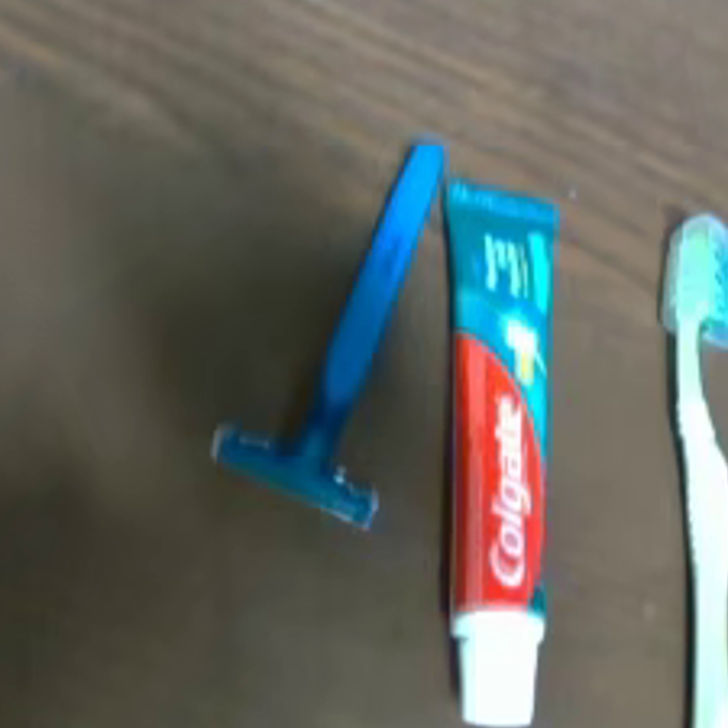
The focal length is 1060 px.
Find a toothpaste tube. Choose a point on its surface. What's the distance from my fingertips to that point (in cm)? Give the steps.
Where the fingertips would meet: pixel (265, 688), depth ≈ 9.5 cm
Toothpaste tube: pixel (503, 228), depth ≈ 30.1 cm
Forward = object depth - fingertip depth = 30.1 - 9.5 = 20.6 cm
Right of the fingertips ≈ 6.6 cm
Down from the fingertips ≈ -5.9 cm
Straight-line distance = sqrt(forward^2 + right^2 + down^2) = sqrt(20.6^2 + 6.6^2 + (-5.9)^2) = 22.4 cm
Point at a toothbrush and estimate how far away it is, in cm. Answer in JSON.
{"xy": [710, 270], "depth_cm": 30.5}
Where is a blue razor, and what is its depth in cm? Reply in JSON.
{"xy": [292, 464], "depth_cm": 26.4}
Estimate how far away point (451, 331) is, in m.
0.29
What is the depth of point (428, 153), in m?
0.31
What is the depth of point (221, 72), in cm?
30.9
